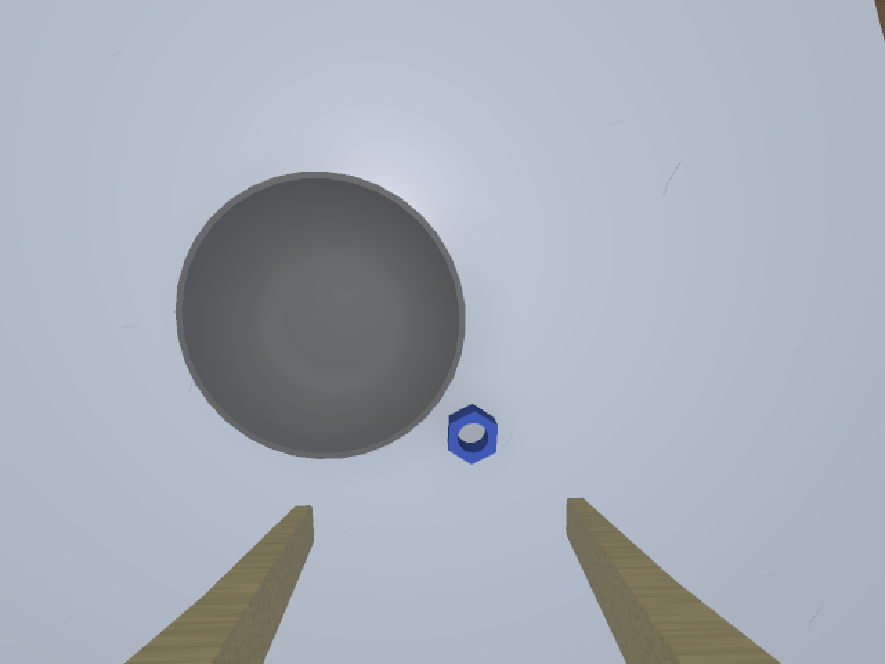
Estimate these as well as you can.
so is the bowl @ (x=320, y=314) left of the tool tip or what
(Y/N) Y
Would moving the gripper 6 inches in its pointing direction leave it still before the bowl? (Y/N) N
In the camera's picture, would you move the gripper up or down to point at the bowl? up
